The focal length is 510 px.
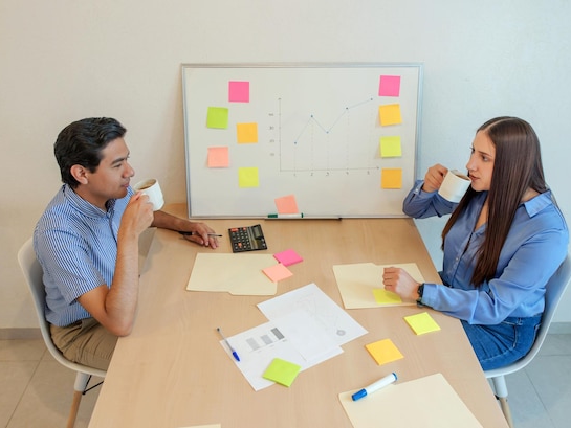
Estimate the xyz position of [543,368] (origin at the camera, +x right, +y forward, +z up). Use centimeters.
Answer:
(120, 235, -72)

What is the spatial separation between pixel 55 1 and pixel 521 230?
1826mm

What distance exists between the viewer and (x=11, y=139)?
2144mm

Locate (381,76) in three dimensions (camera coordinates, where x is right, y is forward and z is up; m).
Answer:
(0.38, 1.99, 0.54)

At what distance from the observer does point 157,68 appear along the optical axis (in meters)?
2.00

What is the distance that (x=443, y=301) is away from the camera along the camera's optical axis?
1495mm

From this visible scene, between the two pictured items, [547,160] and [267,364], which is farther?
[547,160]

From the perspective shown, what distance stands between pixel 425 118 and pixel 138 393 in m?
1.51

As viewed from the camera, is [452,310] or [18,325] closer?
[452,310]

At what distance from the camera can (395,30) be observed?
194cm

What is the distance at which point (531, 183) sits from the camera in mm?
1597

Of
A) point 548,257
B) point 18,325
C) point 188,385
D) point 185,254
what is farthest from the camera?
point 18,325

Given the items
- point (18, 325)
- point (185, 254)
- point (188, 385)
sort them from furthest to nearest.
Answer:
point (18, 325) > point (185, 254) > point (188, 385)

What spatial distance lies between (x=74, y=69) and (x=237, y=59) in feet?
2.09

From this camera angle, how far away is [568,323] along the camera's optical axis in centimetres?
253

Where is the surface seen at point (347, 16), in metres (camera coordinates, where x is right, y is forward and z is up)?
(0.23, 1.92, 0.75)

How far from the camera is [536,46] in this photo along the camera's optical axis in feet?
6.42

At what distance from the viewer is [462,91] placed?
2.04 meters

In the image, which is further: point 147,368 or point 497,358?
point 497,358

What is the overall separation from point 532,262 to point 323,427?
812 millimetres

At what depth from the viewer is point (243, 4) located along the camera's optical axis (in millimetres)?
1906

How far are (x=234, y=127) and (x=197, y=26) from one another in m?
0.40

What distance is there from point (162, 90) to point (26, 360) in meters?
1.45
